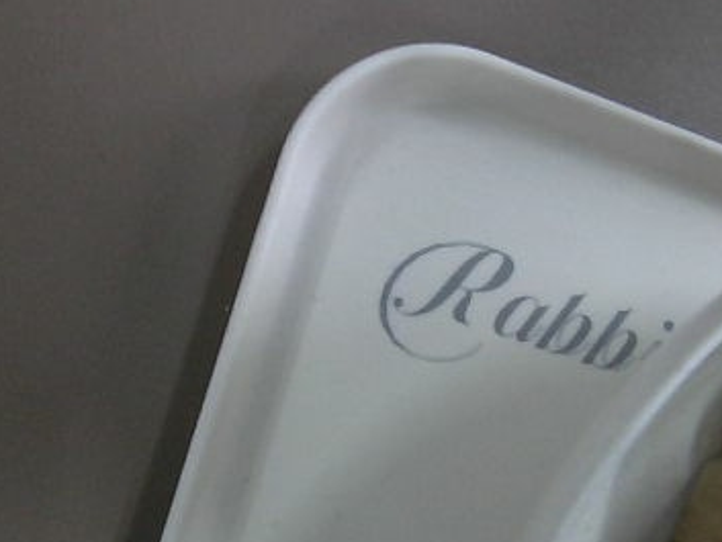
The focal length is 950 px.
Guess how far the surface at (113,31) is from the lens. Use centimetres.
22.8 centimetres or so.
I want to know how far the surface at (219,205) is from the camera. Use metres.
0.230 metres or so.
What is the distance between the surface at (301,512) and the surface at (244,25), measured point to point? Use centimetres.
My estimate is 12.0 centimetres.
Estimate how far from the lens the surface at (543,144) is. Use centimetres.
25.7 centimetres or so.
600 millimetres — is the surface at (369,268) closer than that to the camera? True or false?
True
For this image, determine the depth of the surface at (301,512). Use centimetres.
Close to 23.5 centimetres.
